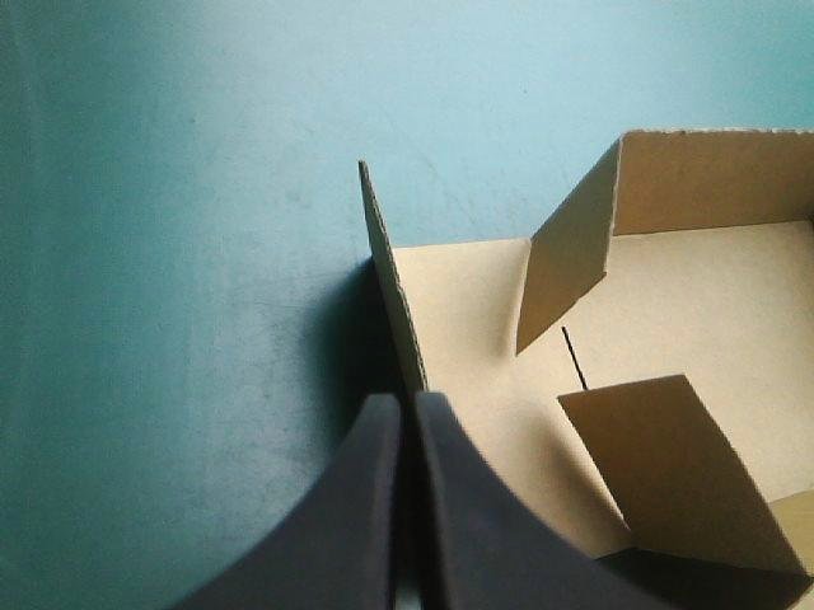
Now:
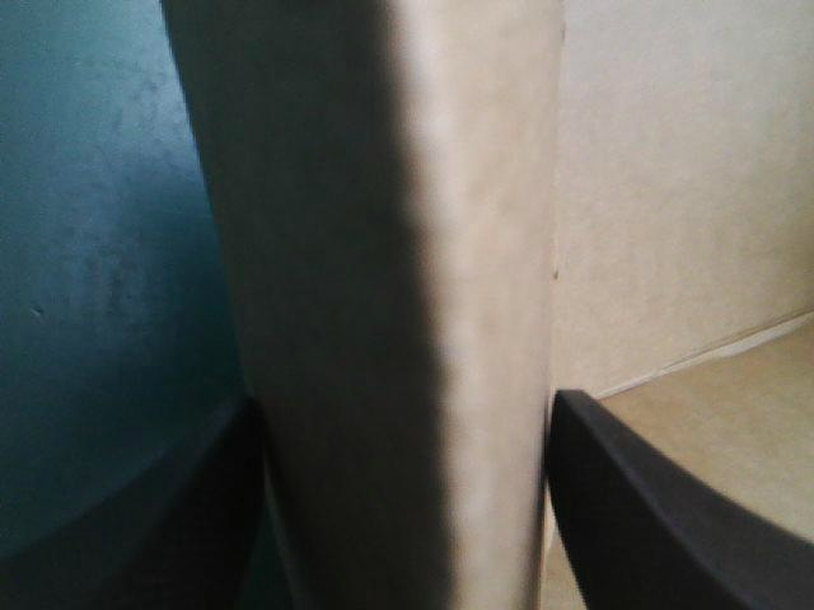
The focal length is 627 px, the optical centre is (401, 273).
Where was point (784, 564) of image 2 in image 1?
on the gripper
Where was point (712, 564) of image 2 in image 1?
on the gripper
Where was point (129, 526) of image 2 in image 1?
on the gripper
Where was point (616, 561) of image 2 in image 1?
on the gripper
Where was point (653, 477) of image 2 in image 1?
on the gripper
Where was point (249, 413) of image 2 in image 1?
on the gripper
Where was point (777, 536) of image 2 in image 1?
on the gripper
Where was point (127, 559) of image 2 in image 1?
on the gripper
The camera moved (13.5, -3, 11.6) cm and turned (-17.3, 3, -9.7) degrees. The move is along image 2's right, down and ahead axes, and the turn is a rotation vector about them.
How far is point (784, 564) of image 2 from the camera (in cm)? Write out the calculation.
In image 1: it moves with the camera, so can't triangulate
Depth by eye ≈ 6.5 cm
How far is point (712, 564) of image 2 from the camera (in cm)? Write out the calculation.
In image 1: it moves with the camera, so can't triangulate
Depth by eye ≈ 6.5 cm
